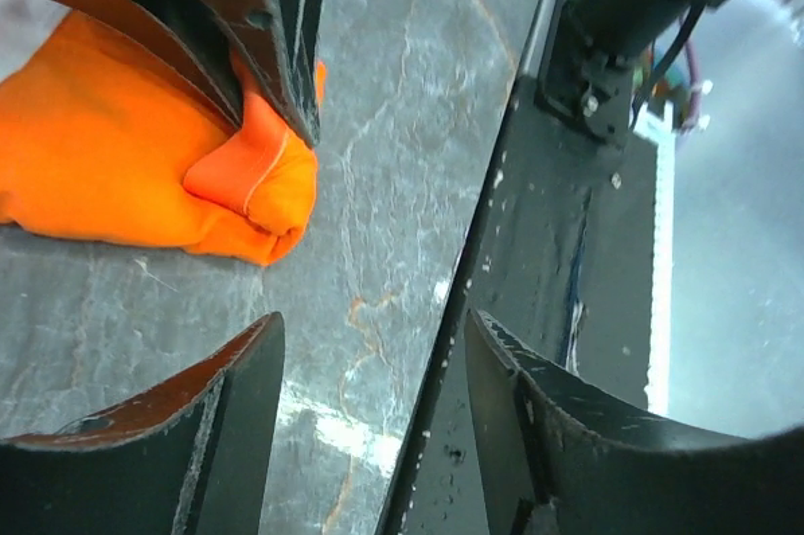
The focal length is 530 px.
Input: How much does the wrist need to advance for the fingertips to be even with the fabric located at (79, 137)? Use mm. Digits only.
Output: 70
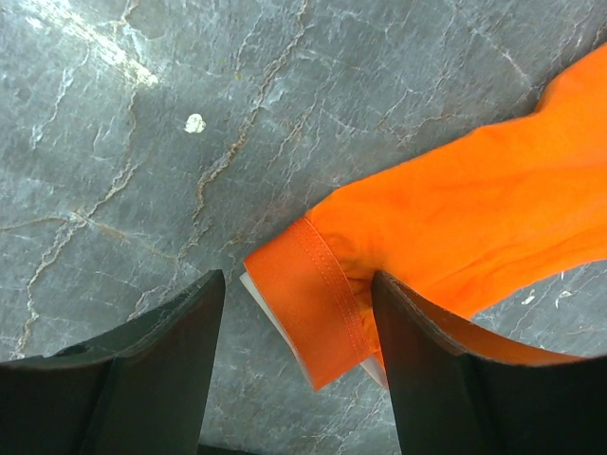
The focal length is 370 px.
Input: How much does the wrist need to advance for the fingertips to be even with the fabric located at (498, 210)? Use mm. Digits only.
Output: 18
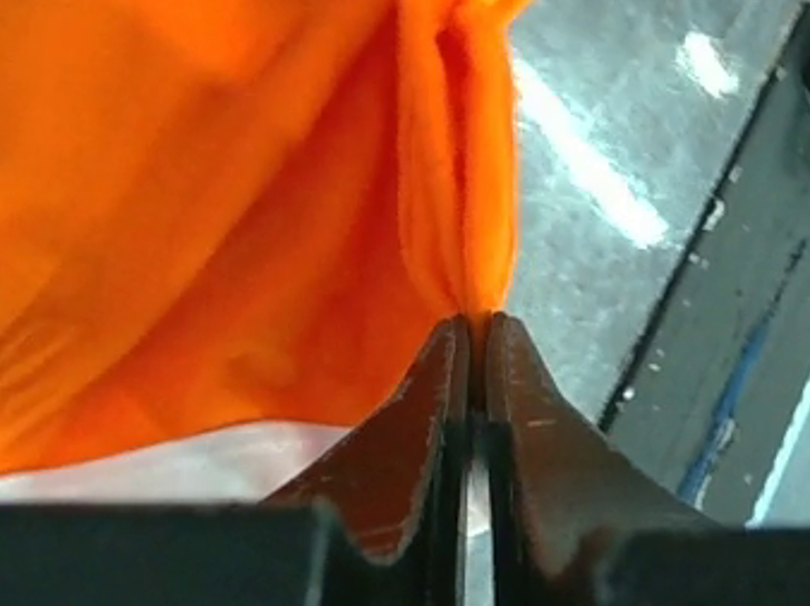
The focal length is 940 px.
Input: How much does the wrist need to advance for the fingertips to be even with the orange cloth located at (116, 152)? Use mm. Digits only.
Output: 38
